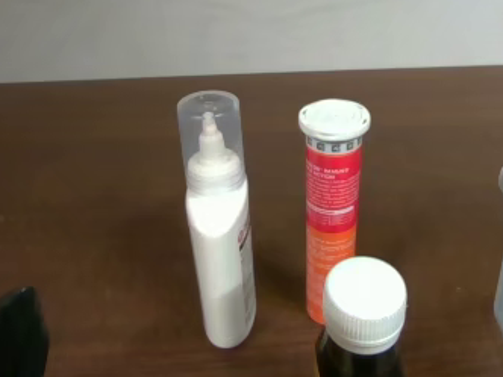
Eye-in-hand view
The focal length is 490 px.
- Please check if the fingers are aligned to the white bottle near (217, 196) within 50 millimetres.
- no
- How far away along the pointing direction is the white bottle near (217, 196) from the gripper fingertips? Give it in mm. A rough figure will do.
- approx. 134 millimetres
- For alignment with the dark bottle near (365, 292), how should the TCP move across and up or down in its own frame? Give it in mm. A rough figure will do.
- right 29 millimetres; down 55 millimetres
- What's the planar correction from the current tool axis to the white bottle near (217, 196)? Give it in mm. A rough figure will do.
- left 34 millimetres; down 61 millimetres
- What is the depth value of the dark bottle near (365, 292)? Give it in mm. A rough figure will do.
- approx. 175 millimetres
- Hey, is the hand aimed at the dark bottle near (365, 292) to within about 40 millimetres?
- no
